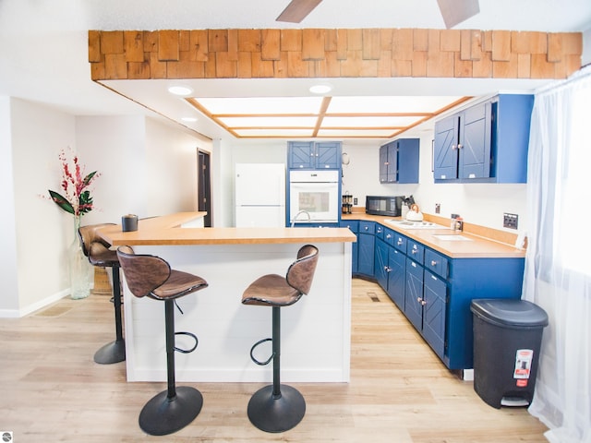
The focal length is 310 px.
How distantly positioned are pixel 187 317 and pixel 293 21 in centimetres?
199

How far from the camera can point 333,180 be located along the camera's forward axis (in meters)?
4.65

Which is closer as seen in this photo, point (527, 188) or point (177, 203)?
point (527, 188)

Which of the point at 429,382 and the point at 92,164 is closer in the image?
the point at 429,382

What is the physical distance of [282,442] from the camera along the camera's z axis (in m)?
1.71

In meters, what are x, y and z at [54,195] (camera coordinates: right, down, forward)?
(-2.81, -0.31, 3.58)

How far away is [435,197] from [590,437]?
280 centimetres

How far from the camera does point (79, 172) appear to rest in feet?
12.5

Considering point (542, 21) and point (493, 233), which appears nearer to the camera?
point (542, 21)

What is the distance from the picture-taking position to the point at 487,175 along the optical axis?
2.36 meters

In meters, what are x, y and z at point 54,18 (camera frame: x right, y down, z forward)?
(-1.41, -1.19, 1.80)

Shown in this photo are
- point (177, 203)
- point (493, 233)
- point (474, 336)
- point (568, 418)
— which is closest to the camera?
point (568, 418)

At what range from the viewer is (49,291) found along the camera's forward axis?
12.0ft

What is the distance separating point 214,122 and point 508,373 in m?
3.36

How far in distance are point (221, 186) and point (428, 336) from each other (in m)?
3.46

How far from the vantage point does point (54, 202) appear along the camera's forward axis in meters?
3.68

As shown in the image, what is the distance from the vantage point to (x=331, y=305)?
7.34 ft

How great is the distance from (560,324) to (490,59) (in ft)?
5.70

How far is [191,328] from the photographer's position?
2238mm

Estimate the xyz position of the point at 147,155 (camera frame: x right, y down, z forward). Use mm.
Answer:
(-1882, -839, 3900)

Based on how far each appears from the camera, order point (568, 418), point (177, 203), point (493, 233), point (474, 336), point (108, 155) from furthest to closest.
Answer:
1. point (177, 203)
2. point (108, 155)
3. point (493, 233)
4. point (474, 336)
5. point (568, 418)

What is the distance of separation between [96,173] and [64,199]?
0.48 metres

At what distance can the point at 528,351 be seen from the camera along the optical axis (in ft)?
6.31
